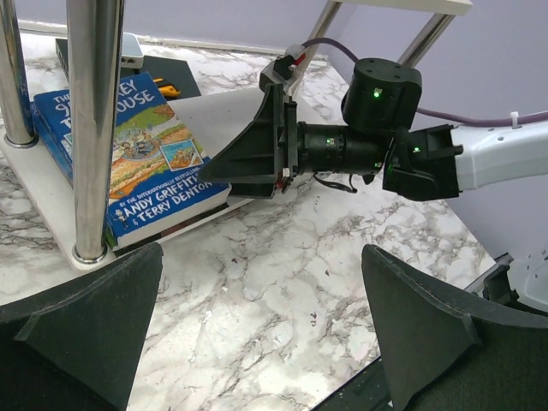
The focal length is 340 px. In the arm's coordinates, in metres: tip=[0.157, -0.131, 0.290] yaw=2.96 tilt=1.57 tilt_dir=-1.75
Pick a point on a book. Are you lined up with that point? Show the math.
Book: pixel (157, 193)
Where the gripper would land if lowered straight down: (161, 385)
Gap right in the picture ≈ -0.056 m
Gap up in the picture ≈ 0.154 m
Picture right, in the arm's axes = (cos(yaw), sin(yaw)) = (cos(2.96), sin(2.96)) = (-0.984, 0.181)
Picture up, in the arm's axes = (-sin(yaw), cos(yaw)) = (-0.181, -0.984)
Move = gap right × picture right + gap up × picture up = -0.056 × (-0.984, 0.181) + 0.154 × (-0.181, -0.984) = (0.027, -0.162) m
Target = tip + move = (0.157, -0.131) + (0.027, -0.162) = (0.184, -0.293) m
Length of the move = √(0.027² + (-0.162)²) = 0.164 m
Lined up (within 0.02 m)? 0.164 ≥ 0.02, so no
